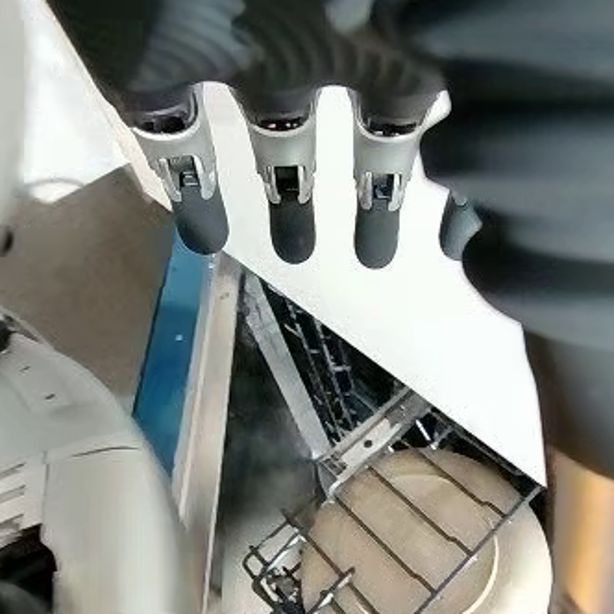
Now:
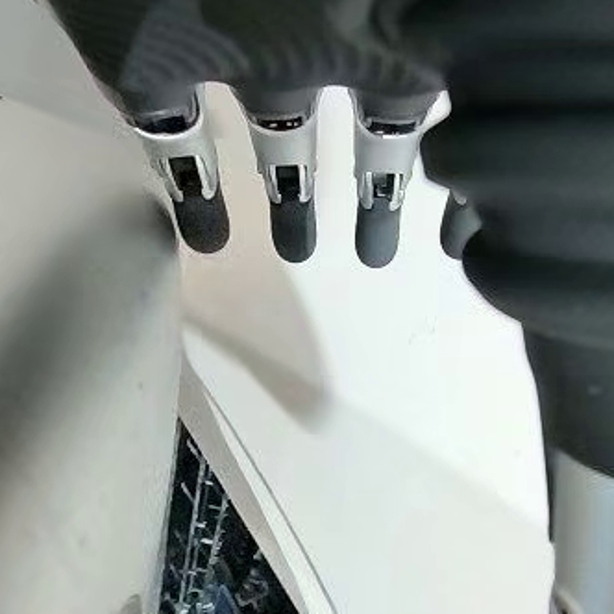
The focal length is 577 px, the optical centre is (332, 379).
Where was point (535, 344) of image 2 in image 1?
on the gripper
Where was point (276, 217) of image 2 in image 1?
on the gripper
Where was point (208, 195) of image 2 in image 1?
on the gripper
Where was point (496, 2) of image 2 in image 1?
on the gripper
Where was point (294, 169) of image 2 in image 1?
on the gripper
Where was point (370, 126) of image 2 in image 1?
on the gripper
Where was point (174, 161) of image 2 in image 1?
on the gripper
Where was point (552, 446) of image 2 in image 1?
on the gripper
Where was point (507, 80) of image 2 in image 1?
on the gripper
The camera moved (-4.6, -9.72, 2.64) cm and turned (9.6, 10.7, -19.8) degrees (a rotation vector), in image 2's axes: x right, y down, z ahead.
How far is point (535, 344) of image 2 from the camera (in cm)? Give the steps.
In image 1: it moves with the camera, so can't triangulate
Depth by eye: about 6.8 cm
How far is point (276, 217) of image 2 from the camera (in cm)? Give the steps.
In image 1: it moves with the camera, so can't triangulate
Depth by eye: about 16.8 cm
